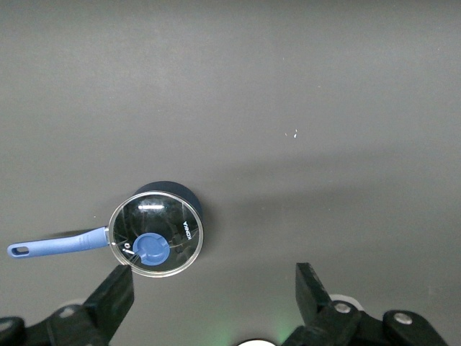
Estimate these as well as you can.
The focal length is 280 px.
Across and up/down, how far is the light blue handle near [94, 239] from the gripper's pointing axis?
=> left by 25.0 cm, then down by 8.7 cm
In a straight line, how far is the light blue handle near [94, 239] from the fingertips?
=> approximately 43.7 cm
